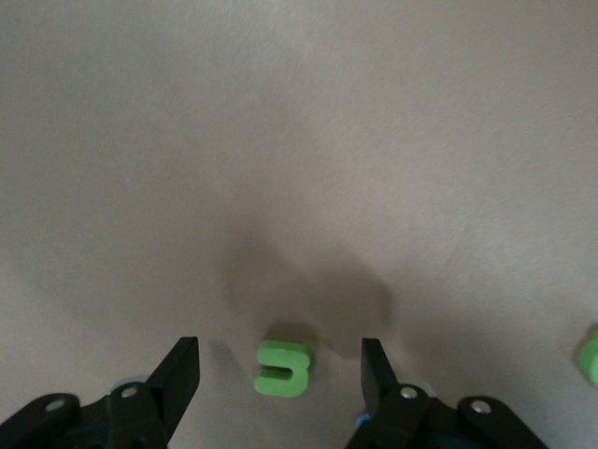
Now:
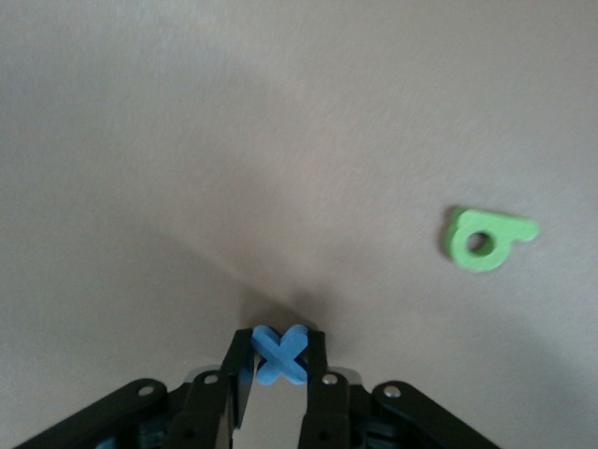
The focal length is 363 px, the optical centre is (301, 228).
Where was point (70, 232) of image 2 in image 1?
[241, 246]
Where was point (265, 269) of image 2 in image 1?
[406, 331]
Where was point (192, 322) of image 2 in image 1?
[321, 357]
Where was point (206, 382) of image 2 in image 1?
on the gripper
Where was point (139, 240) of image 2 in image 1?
[301, 272]
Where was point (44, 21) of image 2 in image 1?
[290, 61]
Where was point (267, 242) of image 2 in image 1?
[417, 308]
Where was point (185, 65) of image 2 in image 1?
[401, 133]
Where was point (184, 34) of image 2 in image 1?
[411, 106]
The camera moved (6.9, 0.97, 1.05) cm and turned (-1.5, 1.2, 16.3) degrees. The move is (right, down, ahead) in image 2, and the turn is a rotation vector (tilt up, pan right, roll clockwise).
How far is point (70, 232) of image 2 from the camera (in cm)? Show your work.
Same point in image 1: (241, 246)
Lens distortion: small
Without the rotation = (241, 246) rotated by (1.5, -1.2, -16.3) degrees = (240, 254)
Parallax in x = 240 - 70 = 170 px
Pixels from centre = 240 - 301 = -61 px
Depth = (focal length × move right - pixels from centre × move ahead) / parallax = (363 × 6.9 - (-61) × 1.05) / 170 = (2504.7 - (-64.05)) / 170 = 2568.75 / 170 = 15.1 cm
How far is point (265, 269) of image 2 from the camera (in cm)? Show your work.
Same point in image 1: (406, 331)
Lens distortion: small
Without the rotation = (406, 331) rotated by (1.5, -1.2, -16.3) degrees = (420, 288)
Parallax in x = 420 - 265 = 155 px
Pixels from centre = 420 - 301 = 119 px
Depth = (focal length × move right - pixels from centre × move ahead) / parallax = (363 × 6.9 - 119 × 1.05) / 155 = (2504.7 - 124.95) / 155 = 2379.75 / 155 = 15.4 cm
